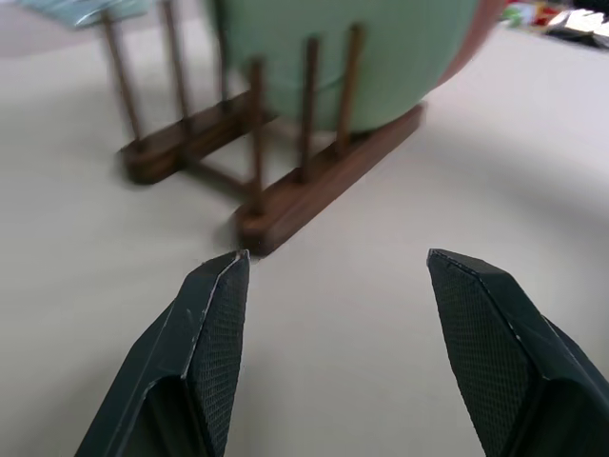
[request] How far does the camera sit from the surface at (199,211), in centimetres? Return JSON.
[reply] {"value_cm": 22.1}
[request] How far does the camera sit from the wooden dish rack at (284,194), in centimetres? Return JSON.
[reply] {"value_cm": 21.2}
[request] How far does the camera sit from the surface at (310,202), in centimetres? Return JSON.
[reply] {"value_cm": 21.8}
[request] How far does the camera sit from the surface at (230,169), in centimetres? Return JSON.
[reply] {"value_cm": 25.5}
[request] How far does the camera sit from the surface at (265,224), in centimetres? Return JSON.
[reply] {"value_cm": 19.3}
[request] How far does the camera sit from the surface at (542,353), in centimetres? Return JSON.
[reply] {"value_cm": 6.1}
